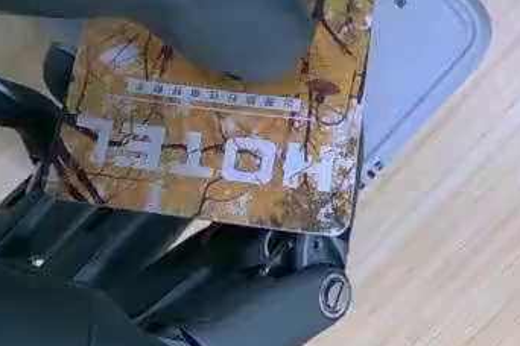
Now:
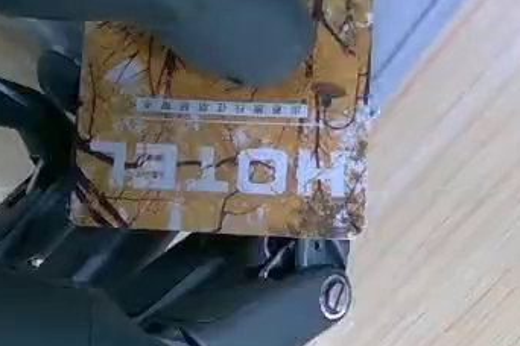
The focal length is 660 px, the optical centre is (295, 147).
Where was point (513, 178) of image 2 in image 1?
[519, 215]
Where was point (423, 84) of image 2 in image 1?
[447, 128]
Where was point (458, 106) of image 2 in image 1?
[475, 150]
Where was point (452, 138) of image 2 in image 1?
[469, 177]
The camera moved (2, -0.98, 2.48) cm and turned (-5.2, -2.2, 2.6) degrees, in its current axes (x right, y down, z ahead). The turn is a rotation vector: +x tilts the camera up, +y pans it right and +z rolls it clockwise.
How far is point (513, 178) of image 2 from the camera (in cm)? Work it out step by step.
Same point in image 1: (519, 215)
Lens distortion: small
With the camera's turn undone = (519, 215) rotated by (5.2, 2.2, -2.6) degrees = (548, 145)
Shift in x = 548 − 513 = 35 px
Pixels from centre = 548 − 295 = 253 px
Depth = (focal length × move right − pixels from centre × move ahead) ÷ shift = (660 × 2 − 253 × 2.48) ÷ 35 = (1320 − 627.44) ÷ 35 = 692.56 ÷ 35 = 19.8 cm
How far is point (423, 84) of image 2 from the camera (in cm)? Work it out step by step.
Same point in image 1: (447, 128)
Lens distortion: small
With the camera's turn undone = (447, 128) rotated by (5.2, 2.2, -2.6) degrees = (473, 60)
Shift in x = 473 − 423 = 50 px
Pixels from centre = 473 − 295 = 178 px
Depth = (focal length × move right − pixels from centre × move ahead) ÷ shift = (660 × 2 − 178 × 2.48) ÷ 50 = (1320 − 441.44) ÷ 50 = 878.56 ÷ 50 = 17.6 cm
